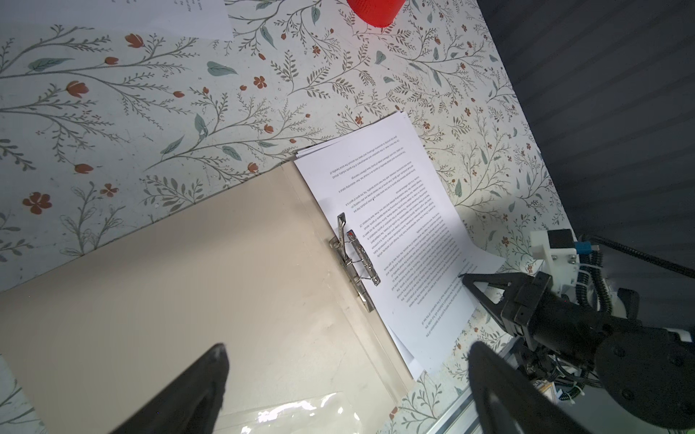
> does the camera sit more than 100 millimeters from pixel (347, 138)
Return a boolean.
True
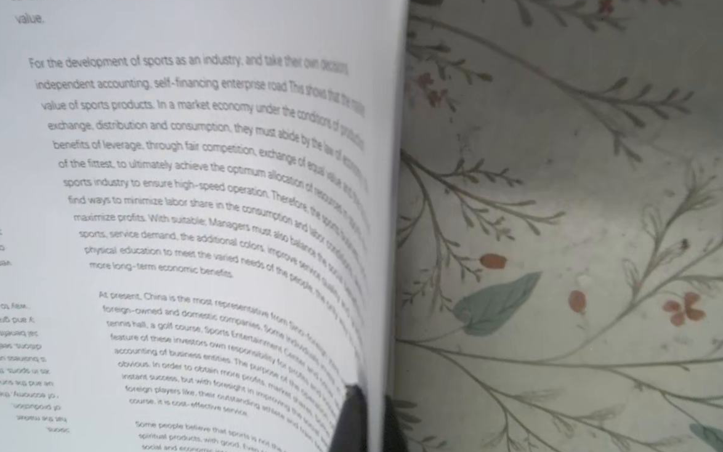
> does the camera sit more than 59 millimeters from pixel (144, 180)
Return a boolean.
True
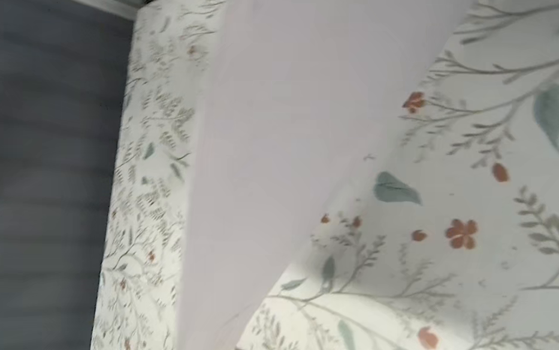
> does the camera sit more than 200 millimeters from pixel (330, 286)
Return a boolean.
True
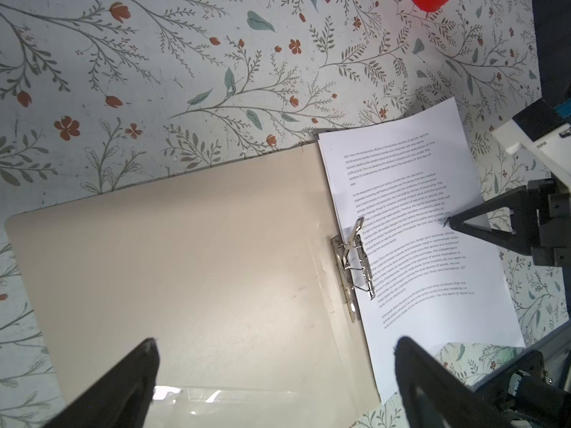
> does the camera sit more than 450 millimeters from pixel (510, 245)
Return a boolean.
False
